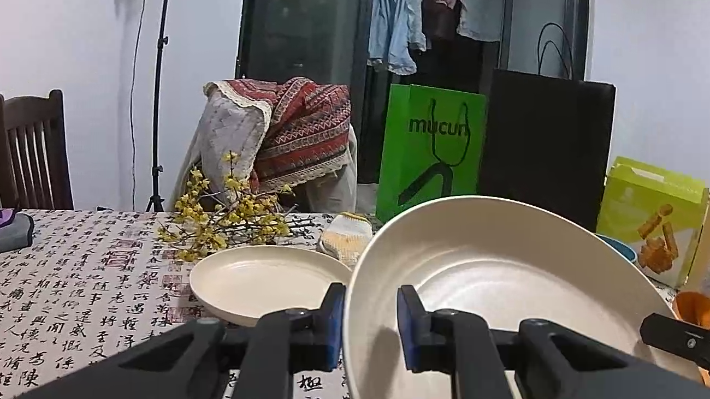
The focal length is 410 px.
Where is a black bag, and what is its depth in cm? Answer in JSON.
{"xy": [546, 146], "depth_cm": 75.6}
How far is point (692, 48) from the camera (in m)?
2.071
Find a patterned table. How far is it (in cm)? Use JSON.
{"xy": [49, 310], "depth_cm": 34.4}
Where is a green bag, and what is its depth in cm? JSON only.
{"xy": [432, 152], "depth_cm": 75.9}
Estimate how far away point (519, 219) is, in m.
0.226
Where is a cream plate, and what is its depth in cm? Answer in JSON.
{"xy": [492, 293], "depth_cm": 19.6}
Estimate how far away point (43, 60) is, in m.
0.883
